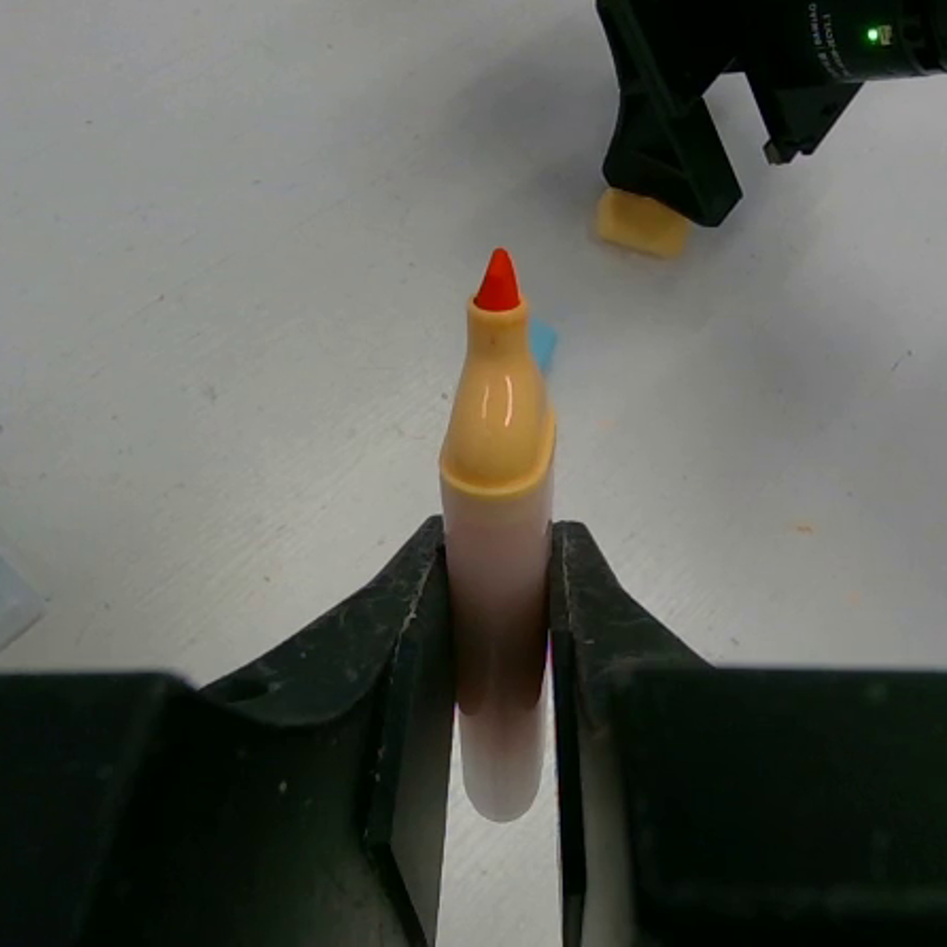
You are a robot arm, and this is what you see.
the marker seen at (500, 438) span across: 1.4 centimeters
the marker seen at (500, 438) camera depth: 10.2 centimeters
